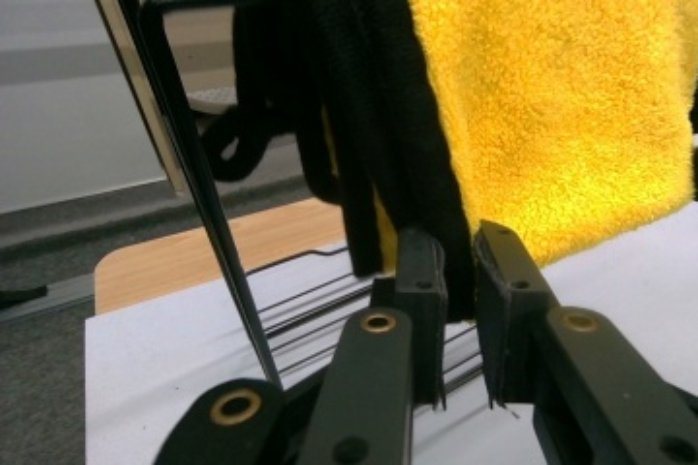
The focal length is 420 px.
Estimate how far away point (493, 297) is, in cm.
8.1
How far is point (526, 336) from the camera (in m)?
0.07
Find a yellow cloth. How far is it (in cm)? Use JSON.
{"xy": [563, 74], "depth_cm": 13.4}
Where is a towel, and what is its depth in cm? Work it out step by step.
Position in the image: (507, 103)
Endpoints: (334, 160), (689, 160)
Size in pixels = 689 − 334 = 355 px
True size ≈ 11.7 cm
Distance from the camera = focal length × true size ÷ size in pixels = 420 × 11.7 ÷ 355 = 13.8 cm
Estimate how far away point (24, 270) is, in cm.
108.9
